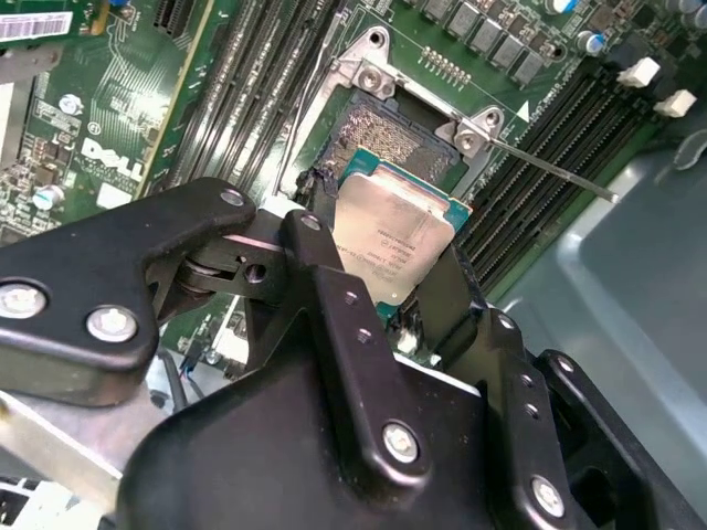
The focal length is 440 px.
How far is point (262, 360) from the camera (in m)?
0.099
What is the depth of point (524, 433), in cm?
8.0
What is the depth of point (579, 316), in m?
0.178
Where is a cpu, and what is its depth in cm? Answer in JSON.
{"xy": [404, 226], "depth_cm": 14.9}
